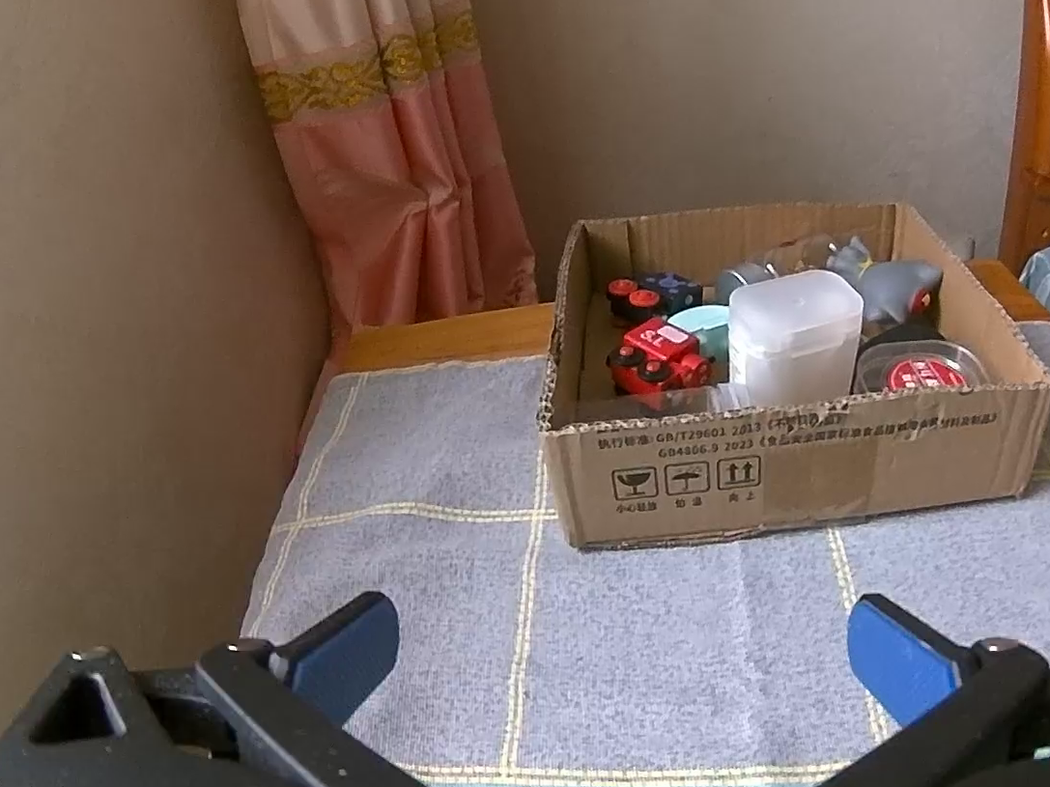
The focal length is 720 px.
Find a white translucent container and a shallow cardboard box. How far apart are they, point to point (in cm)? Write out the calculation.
White translucent container: pixel (792, 338), depth: about 33.5 cm
Shallow cardboard box: pixel (787, 468), depth: about 32.9 cm
Difference in the image plane: about 6.2 cm
Depth difference = 33.5 - 32.9 = 0.6 cm
Total distance = sqrt(difference in the image plane^2 + depth difference^2) = sqrt(6.2^2 + 0.6^2) = 6.2 cm
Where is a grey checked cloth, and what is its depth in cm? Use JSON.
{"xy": [662, 632], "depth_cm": 32.0}
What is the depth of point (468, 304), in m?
0.792
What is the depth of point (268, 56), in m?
0.578
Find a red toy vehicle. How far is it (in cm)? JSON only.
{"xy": [657, 359], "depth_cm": 39.9}
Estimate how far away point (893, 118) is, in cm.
91.3
